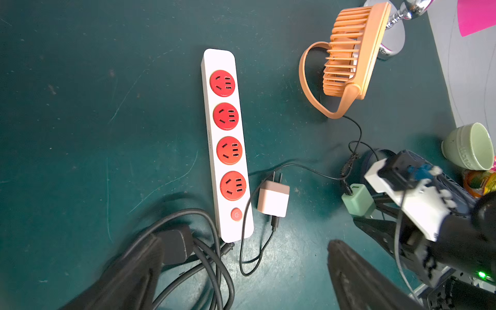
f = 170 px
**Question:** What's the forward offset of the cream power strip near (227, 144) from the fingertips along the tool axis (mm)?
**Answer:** 147 mm or so.

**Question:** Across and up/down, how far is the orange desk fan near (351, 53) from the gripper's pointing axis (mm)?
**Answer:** It's 150 mm right and 92 mm up.

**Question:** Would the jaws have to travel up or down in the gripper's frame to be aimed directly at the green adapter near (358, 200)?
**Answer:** The gripper should go down.

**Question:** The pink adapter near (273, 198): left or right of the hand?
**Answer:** Easy: right.

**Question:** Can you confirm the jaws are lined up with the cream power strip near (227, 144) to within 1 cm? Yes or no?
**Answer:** No.

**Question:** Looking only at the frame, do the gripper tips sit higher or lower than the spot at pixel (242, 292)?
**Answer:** In the frame, the gripper tips appear higher than the spot at pixel (242, 292).

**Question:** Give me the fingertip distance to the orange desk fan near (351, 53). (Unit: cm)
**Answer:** Close to 27.8 cm.

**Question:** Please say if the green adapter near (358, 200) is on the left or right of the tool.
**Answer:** Right, that's it.

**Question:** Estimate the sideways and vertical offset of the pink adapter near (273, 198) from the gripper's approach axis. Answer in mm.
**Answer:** The gripper should go 41 mm right and 84 mm down.

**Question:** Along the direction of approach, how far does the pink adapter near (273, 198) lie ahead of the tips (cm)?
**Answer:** About 13.4 cm, forward only.

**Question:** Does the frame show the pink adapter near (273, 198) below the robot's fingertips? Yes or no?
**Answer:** No.

